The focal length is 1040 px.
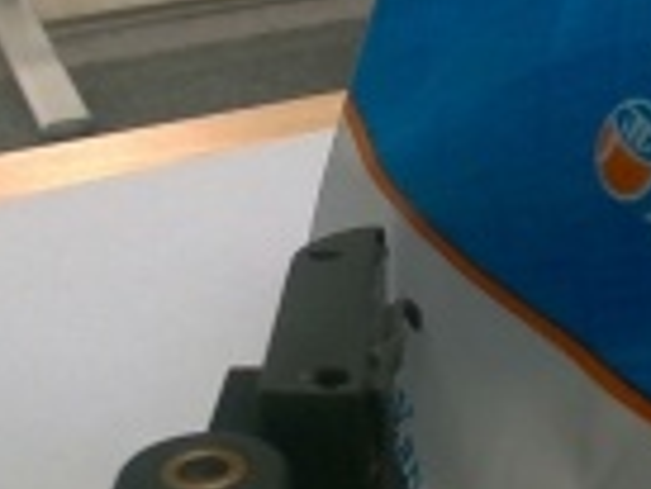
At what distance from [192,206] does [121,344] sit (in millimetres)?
62

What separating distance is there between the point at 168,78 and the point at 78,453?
1428 millimetres

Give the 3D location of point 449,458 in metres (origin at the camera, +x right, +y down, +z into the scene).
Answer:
(0.012, 0.020, 0.094)

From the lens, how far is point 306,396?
8.0 cm

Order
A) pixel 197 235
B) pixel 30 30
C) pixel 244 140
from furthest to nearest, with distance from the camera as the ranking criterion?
pixel 30 30
pixel 244 140
pixel 197 235

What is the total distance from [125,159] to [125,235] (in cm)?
5.9

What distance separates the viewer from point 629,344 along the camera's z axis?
7.9 centimetres

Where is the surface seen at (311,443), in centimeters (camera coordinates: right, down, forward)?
(-0.1, 1.6, 8.1)

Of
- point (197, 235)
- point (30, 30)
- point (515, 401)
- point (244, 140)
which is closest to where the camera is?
point (515, 401)

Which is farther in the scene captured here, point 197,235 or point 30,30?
point 30,30

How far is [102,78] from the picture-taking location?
161.1 centimetres

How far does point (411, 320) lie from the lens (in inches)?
3.87

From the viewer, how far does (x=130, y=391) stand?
263 millimetres

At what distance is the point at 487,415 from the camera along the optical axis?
0.297 ft

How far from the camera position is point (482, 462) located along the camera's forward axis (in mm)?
91

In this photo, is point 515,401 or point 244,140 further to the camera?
point 244,140

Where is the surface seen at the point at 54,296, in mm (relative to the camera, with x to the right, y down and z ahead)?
(-72, 15, 287)

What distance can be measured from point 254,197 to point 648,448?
10.10 inches

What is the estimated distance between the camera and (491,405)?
9.0 centimetres

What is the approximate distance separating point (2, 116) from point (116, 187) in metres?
1.239

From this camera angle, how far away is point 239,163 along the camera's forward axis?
1.123 ft
